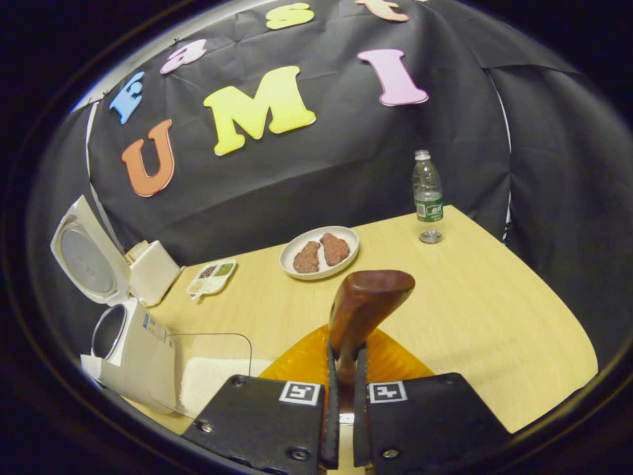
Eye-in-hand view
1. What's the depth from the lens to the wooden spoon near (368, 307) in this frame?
7.7 cm.
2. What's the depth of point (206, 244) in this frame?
75.3 cm.
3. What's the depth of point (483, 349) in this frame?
17.1 cm.
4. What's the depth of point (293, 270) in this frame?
48.7 cm.
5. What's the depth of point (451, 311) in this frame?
25.4 cm.
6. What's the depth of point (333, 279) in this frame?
42.7 cm.
